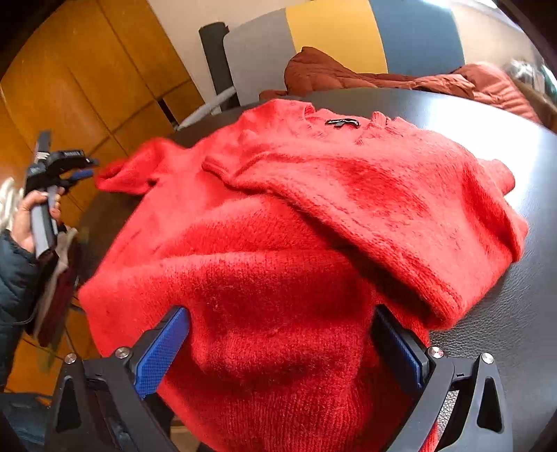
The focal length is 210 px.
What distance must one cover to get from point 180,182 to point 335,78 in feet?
1.864

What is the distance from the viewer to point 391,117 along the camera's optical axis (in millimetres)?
231

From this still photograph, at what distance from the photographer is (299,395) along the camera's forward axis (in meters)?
0.085

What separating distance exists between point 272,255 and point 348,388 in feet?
0.253

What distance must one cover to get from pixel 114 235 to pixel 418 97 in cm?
60.1

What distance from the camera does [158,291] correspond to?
11.2 centimetres

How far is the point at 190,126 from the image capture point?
0.554 metres

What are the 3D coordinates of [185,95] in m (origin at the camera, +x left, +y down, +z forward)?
(0.652, -1.047, 1.147)

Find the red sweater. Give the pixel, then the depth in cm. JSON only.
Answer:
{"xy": [313, 215], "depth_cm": 10.4}

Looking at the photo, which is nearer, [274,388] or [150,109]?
[274,388]

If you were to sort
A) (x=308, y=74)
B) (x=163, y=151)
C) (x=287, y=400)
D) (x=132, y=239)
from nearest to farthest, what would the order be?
(x=287, y=400) → (x=132, y=239) → (x=163, y=151) → (x=308, y=74)

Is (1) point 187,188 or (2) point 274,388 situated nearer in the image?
(2) point 274,388

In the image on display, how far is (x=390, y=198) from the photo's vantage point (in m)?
0.100

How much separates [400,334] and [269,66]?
3.673 ft

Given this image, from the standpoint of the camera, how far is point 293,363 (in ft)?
0.297

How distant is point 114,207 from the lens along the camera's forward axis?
405mm

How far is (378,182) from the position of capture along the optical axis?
10.6 centimetres

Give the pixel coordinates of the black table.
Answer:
(515, 313)

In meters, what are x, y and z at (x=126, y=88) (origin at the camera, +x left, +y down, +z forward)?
(0.872, -0.893, 0.750)
